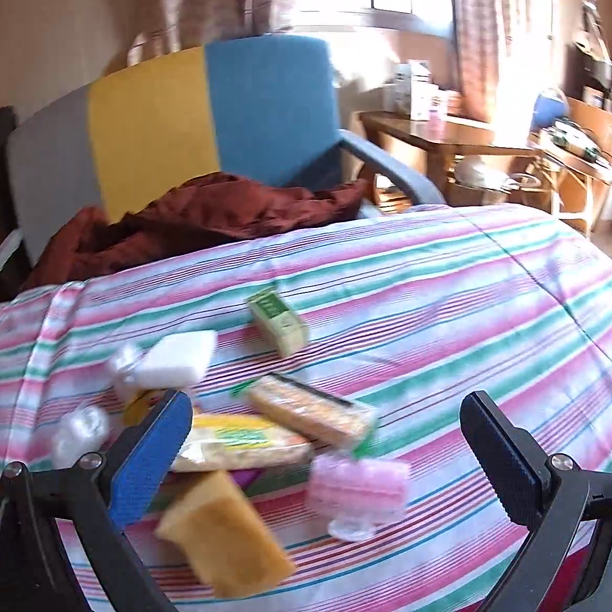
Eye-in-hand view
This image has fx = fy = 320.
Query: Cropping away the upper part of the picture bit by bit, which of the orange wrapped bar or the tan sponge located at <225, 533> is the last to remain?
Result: The tan sponge.
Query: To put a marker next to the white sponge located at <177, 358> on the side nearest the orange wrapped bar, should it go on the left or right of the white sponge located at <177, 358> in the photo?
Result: Right.
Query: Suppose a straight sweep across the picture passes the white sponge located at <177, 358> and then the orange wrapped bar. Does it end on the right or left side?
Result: Right.
